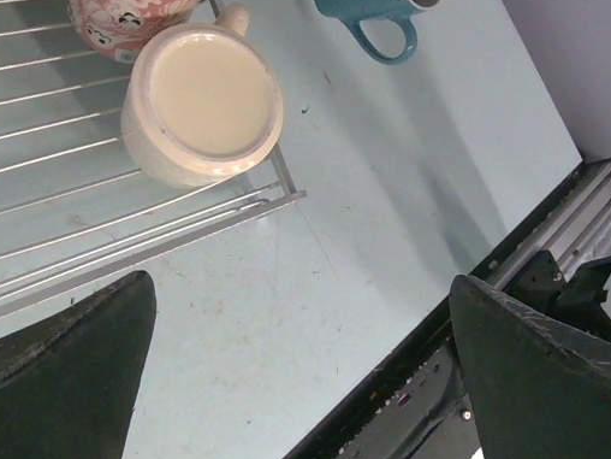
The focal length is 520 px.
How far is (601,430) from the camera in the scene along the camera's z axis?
0.239 ft

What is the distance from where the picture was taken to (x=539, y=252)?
25.46 inches

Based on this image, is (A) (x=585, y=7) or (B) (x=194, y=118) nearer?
(B) (x=194, y=118)

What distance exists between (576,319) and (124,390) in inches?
19.03

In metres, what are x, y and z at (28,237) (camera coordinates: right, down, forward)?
(-0.208, 0.006, 0.385)

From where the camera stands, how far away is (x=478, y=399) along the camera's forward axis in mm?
124

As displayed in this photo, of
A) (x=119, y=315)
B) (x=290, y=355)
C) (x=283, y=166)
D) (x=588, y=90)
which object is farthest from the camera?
(x=588, y=90)

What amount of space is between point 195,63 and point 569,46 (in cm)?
59.3

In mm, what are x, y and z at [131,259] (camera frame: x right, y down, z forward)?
(-137, 24, 408)

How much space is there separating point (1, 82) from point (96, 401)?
0.369m

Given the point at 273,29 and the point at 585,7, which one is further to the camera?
the point at 585,7

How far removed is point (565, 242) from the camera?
2.234 feet

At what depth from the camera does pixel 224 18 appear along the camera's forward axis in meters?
0.360

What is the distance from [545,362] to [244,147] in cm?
27.4

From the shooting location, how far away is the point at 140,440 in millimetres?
406

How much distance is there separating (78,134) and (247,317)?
0.679ft

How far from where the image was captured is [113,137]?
0.422m

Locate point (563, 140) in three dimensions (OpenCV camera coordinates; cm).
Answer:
(35.8, -12.4, 71.4)

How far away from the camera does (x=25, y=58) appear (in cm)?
40.0

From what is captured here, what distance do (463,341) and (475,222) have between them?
1.648ft

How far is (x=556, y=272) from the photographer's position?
25.25 inches

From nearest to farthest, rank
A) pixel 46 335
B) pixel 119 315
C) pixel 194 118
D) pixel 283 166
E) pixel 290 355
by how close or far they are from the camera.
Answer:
1. pixel 46 335
2. pixel 119 315
3. pixel 194 118
4. pixel 283 166
5. pixel 290 355

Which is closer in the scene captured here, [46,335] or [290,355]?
[46,335]
